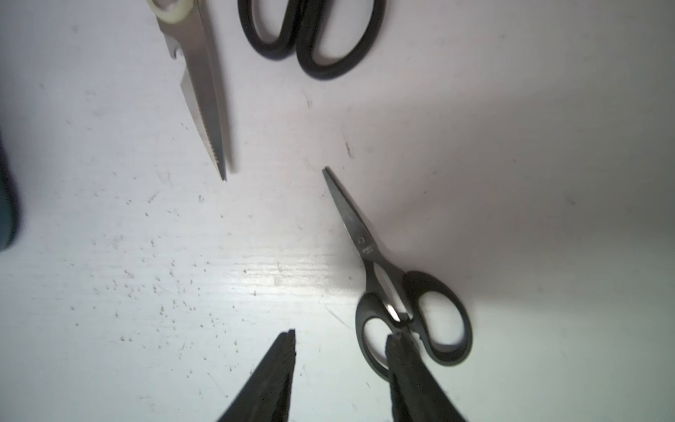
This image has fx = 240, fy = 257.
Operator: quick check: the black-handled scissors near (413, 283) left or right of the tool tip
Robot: right
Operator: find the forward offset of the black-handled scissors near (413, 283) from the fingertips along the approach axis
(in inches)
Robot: 1.3
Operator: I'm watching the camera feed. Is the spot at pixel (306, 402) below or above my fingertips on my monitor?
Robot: below
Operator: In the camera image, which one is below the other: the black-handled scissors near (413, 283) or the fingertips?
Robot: the fingertips
